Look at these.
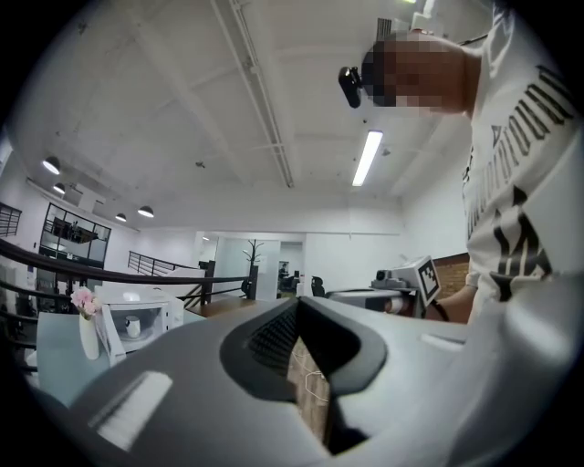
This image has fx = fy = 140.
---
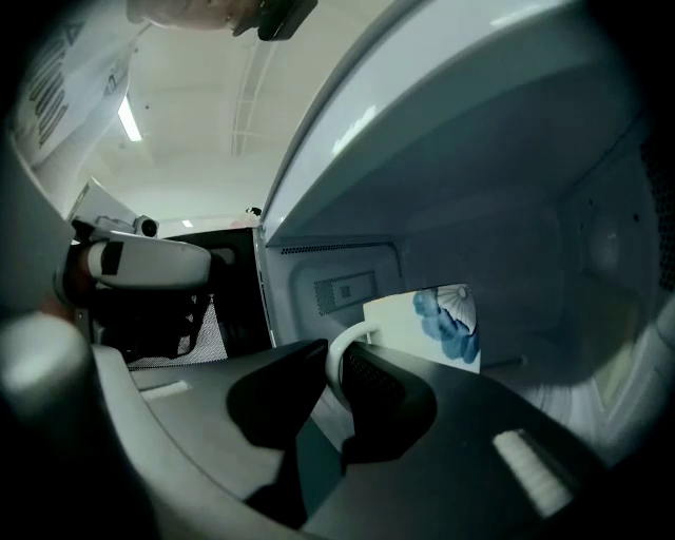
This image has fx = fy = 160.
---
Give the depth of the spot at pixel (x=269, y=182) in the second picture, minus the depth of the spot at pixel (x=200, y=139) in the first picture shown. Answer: 0.70 m.
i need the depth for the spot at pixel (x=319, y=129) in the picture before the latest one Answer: 2.11 m.
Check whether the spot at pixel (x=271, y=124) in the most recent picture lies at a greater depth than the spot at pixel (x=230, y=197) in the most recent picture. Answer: No.
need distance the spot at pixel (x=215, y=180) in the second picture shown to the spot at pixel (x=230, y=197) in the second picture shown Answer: 0.49 m.
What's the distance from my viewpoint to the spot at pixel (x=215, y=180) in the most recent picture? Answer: 2.45 m.
